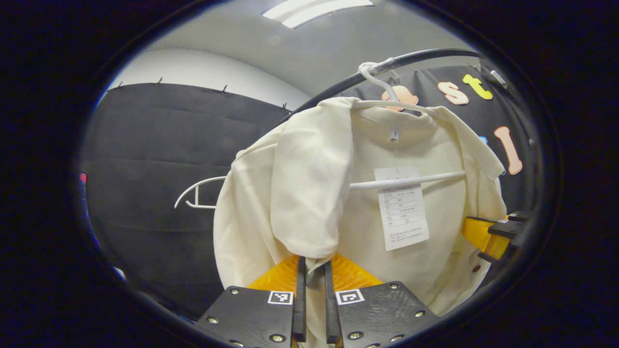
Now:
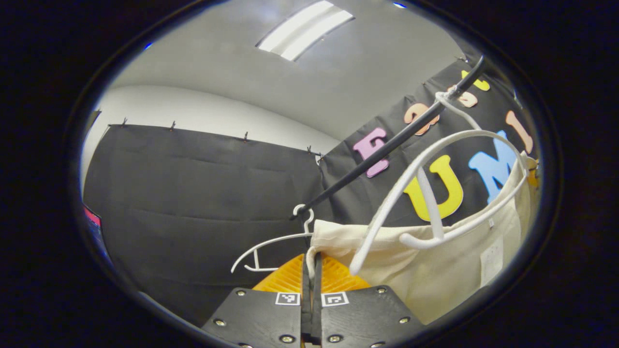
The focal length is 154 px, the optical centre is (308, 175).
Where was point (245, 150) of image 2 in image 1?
[221, 101]
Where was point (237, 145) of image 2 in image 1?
[214, 96]
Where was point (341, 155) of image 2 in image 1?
hidden
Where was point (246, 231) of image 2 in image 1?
[205, 175]
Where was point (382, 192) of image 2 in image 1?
hidden
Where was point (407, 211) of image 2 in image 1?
hidden
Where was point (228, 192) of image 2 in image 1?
[196, 138]
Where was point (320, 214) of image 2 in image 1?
hidden
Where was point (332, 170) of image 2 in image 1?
hidden
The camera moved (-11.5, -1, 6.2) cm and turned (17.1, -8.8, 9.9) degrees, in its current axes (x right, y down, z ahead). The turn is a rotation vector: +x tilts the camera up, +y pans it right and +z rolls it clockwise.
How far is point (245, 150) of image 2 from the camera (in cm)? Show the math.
Match in image 1: (221, 101)
Lens distortion: too large to triangulate
Depth by eye ≈ 105.8 cm
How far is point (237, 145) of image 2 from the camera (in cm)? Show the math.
Match in image 1: (214, 96)
Lens distortion: too large to triangulate
Depth by eye ≈ 104.4 cm
